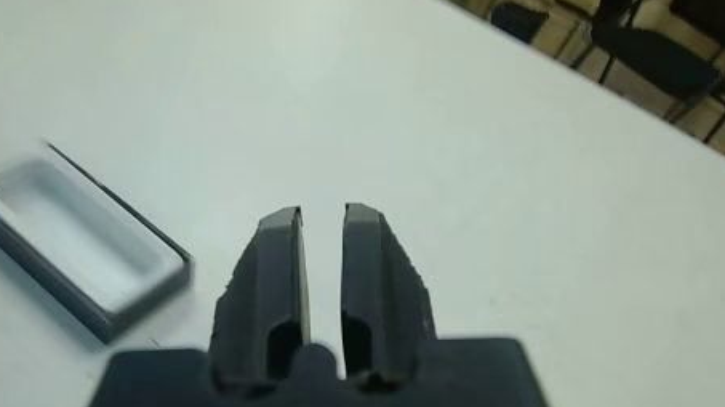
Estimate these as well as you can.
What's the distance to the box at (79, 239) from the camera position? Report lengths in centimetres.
The box at (79, 239) sits about 23 cm away.

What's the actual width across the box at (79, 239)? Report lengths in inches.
Close to 2 in.

